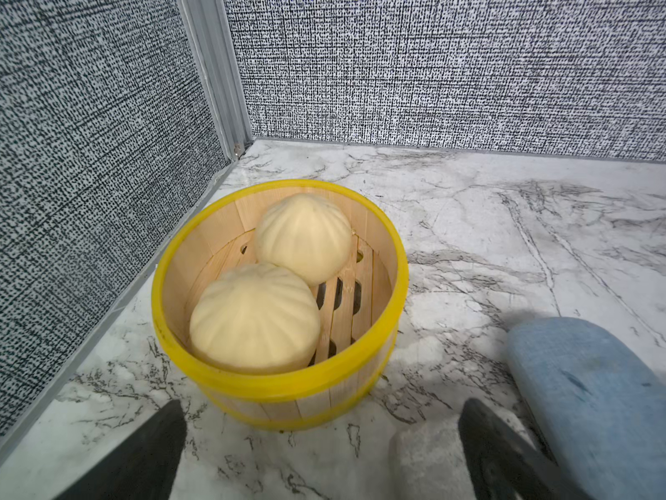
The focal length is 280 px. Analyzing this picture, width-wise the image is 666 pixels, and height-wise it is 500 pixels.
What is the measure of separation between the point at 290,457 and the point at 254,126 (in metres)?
0.431

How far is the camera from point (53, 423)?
6.48 inches

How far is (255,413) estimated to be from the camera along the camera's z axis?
138mm

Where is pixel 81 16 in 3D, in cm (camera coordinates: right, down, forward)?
(-21.8, -18.8, 23.0)

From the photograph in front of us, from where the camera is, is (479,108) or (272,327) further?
(479,108)

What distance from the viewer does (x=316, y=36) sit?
1.204ft

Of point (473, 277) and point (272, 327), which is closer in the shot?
point (272, 327)

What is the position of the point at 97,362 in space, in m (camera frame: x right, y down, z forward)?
(-0.172, 0.077, 0.191)

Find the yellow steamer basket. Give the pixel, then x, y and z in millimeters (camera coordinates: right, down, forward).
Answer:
[279, 386], at (-25, 58, 124)

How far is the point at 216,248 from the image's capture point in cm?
21.0

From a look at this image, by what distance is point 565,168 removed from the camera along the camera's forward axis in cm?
34.8

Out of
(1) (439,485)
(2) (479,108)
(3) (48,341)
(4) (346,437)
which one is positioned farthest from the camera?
(2) (479,108)

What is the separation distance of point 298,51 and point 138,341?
37.8 cm

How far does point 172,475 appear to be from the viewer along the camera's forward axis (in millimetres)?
83

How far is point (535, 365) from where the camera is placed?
0.168m

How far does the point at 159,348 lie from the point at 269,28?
38.6 centimetres

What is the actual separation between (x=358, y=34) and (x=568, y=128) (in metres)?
0.289

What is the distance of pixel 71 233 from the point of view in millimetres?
239
